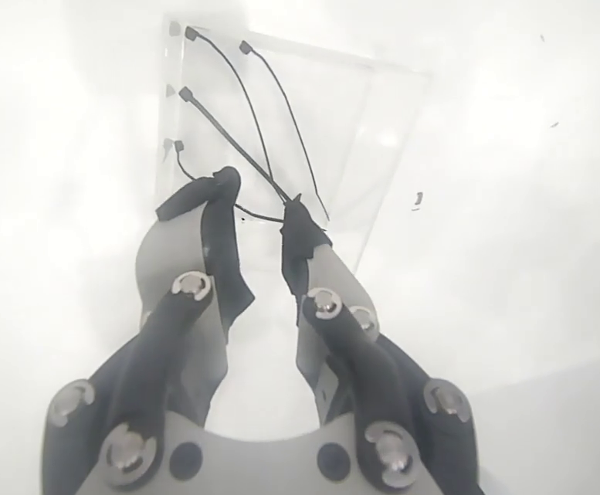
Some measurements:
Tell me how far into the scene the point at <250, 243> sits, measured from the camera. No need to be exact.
Looks like 20 cm.
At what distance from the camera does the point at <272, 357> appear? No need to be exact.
Depth: 25 cm.
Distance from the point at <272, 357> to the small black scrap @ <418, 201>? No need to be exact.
I get 15 cm.
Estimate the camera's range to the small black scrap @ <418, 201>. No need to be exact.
It's roughly 20 cm from the lens.
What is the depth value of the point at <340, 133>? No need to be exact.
Roughly 17 cm.
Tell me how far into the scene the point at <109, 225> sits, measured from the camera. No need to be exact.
It's about 17 cm away.
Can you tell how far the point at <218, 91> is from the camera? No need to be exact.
I'd say 15 cm.
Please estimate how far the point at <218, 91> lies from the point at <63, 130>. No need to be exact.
~7 cm
